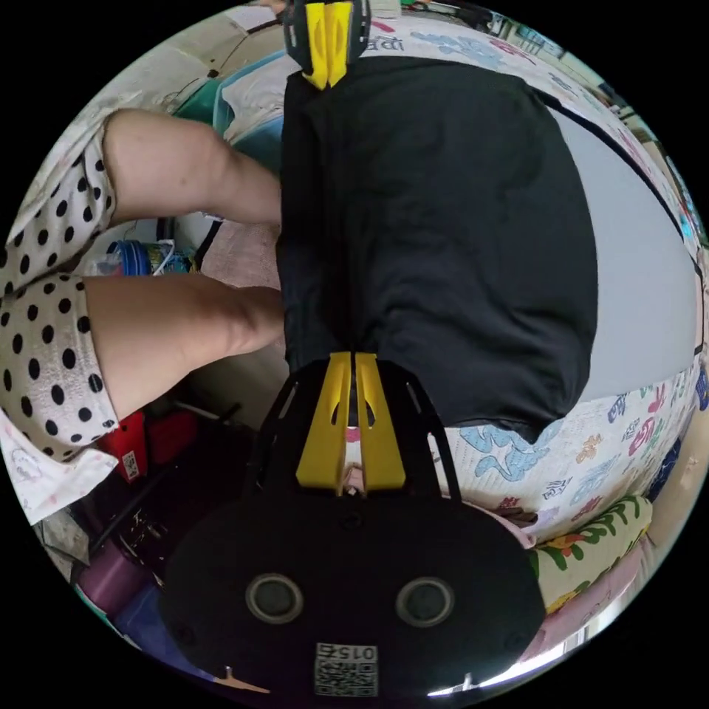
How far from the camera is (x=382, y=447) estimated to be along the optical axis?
0.227 ft

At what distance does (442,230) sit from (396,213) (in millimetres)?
48

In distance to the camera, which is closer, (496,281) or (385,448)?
(385,448)

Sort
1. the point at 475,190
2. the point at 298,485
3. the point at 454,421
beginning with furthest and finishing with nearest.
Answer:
the point at 454,421 > the point at 475,190 > the point at 298,485

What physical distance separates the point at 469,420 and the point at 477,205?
247mm

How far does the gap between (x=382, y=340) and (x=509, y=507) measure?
43.1 centimetres

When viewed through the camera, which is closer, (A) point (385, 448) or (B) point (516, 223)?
(A) point (385, 448)

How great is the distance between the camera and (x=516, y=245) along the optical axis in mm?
159

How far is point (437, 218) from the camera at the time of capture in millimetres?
170

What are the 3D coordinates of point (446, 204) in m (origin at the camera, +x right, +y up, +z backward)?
(0.096, 0.156, -0.163)

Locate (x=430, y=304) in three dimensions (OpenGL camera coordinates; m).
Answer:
(0.081, 0.057, -0.201)

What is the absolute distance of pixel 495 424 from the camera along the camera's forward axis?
0.227 meters

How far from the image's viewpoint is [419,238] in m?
0.180

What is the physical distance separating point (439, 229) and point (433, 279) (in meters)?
0.053

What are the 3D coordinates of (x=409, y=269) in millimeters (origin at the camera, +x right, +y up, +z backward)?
(58, 89, -191)

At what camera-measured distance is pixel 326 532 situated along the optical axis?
0.135 ft

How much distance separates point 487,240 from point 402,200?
3.79 inches

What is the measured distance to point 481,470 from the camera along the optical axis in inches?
10.69

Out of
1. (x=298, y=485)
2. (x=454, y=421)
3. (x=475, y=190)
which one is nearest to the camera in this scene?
(x=298, y=485)

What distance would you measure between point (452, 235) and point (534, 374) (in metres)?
0.189

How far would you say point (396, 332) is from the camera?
21.8 cm

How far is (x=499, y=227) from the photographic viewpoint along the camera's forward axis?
0.157m

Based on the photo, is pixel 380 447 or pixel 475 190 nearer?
pixel 380 447
